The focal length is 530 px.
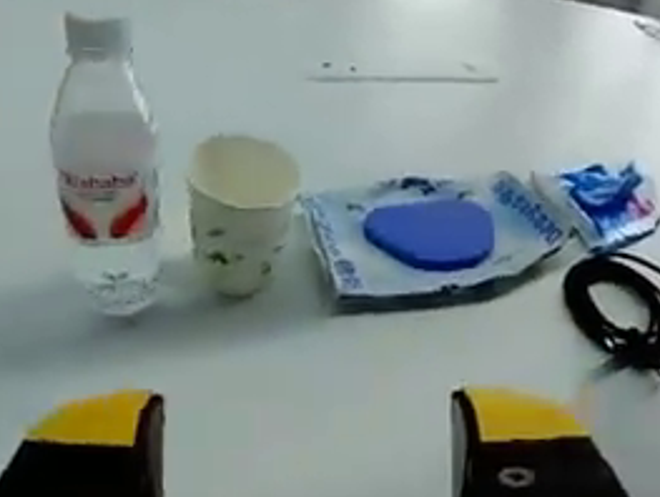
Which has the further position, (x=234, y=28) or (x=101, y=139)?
(x=234, y=28)

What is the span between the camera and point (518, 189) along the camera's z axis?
1.436ft

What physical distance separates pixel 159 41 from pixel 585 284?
1.840 feet

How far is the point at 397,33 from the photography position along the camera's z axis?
0.781 m

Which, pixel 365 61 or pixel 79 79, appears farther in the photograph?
pixel 365 61

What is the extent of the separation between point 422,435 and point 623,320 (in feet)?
0.663

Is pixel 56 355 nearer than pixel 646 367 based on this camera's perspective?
Yes

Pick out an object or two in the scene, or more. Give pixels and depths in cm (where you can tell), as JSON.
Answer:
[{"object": "paper cup", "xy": [242, 212], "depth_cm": 27.3}, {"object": "water bottle", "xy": [104, 181]}, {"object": "white table", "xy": [319, 28], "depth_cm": 73.9}, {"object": "blue wipes packet", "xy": [596, 199], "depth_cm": 45.8}]

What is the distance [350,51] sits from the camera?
0.682m

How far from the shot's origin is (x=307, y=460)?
25.6 cm

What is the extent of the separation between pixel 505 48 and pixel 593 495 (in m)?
0.886

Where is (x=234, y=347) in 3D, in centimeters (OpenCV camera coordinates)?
(-5.5, 5.9, 30.1)

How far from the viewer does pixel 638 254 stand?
435 millimetres

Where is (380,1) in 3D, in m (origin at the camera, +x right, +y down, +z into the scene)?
(0.100, -0.467, 0.926)

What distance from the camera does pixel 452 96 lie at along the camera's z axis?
0.623 m

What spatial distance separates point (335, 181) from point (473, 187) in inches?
4.88

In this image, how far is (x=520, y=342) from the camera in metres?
0.339

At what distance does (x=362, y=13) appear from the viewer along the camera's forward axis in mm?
833
